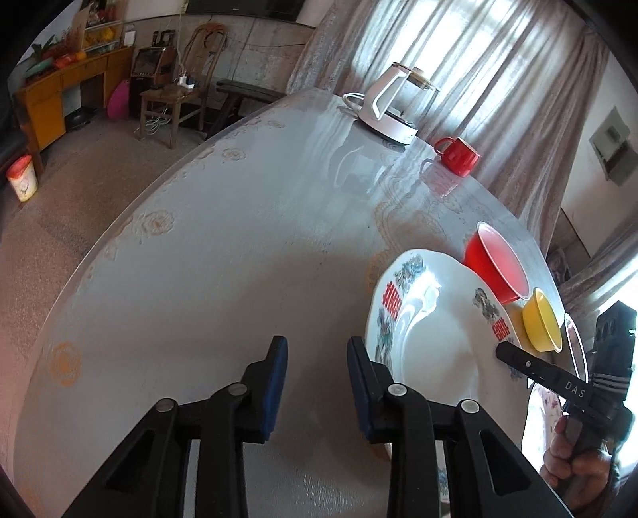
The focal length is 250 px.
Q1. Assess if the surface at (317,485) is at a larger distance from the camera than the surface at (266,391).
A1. yes

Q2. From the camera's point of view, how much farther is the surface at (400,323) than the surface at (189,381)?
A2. around 43 millimeters

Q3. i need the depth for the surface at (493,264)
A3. around 206 millimeters

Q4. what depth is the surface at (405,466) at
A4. around 44 millimeters

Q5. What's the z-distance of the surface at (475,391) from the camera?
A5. around 164 millimeters

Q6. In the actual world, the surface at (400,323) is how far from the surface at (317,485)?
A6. around 114 millimeters

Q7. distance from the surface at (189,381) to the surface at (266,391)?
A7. around 61 millimeters

